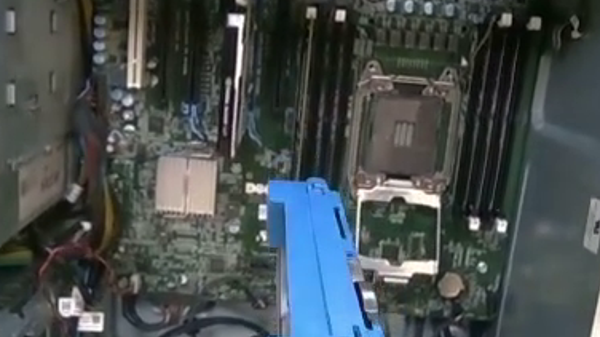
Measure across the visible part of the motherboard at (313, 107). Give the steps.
Real size ≈ 30.8 cm
Opposite edges: (108, 110), (523, 105)
Size in the image = √((523 − 108)² + (110 − 105)²) = 415 px
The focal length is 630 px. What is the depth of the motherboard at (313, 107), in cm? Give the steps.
Distance from the camera = focal length × real size ÷ size in the image = 630 × 30.8 ÷ 415 = 46.8 cm
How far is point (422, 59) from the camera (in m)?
0.462
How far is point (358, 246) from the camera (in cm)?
49.1
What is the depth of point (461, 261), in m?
0.498
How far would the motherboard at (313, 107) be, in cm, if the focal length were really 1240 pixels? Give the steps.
Distance from the camera = focal length × real size ÷ size in the image = 1240 × 30.8 ÷ 415 = 92.0 cm
